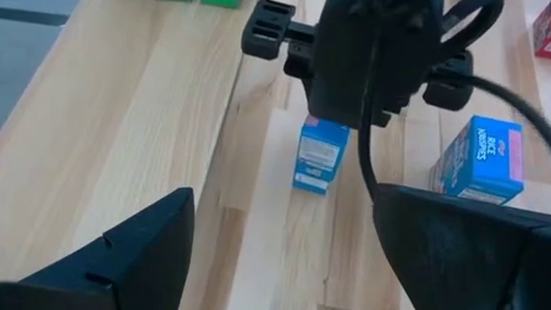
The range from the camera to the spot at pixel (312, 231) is 46 centimetres.
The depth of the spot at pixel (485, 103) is 55 centimetres.
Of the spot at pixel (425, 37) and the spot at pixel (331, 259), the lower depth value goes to the spot at pixel (425, 37).
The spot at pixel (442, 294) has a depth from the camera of 8 centimetres.
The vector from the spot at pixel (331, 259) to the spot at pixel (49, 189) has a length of 29 centimetres.
